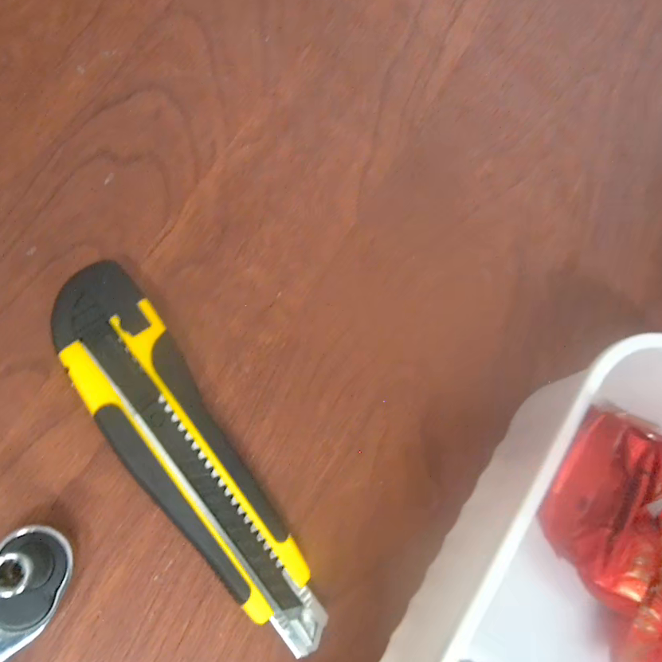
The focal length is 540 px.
Depth estimate for the utility knife at <182, 464>, please. (in millimeters) Roughly is fine. Tell me briefly. The depth of the utility knife at <182, 464> is 206 millimeters.
Let me know the length of the utility knife at <182, 464>. (in millimeters) Roughly is fine. Tell me briefly. The overall length of the utility knife at <182, 464> works out to 165 millimeters.
